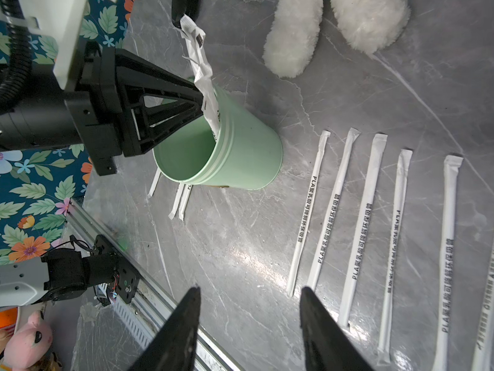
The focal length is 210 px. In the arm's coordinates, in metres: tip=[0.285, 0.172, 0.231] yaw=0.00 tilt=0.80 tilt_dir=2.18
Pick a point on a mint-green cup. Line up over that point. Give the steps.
Mint-green cup: pixel (240, 161)
Where the gripper would land: (325, 245)
Gap right in the picture ≈ -0.067 m
Gap up in the picture ≈ 0.093 m
Picture right, in the arm's axes = (cos(yaw), sin(yaw)) = (cos(0.00), sin(0.00)) = (1.000, 0.000)
Picture up, in the arm's axes = (-sin(yaw), cos(yaw)) = (0.000, 1.000)
Move = gap right × picture right + gap up × picture up = -0.067 × (1.000, 0.000) + 0.093 × (0.000, 1.000) = (-0.067, 0.093) m
Target = tip + move = (0.285, 0.172) + (-0.067, 0.093) = (0.218, 0.265) m
Distance to move = √((-0.067)² + 0.093²) = 0.115 m
Already lined up (within 0.02 m)? 0.115 ≥ 0.02, so no
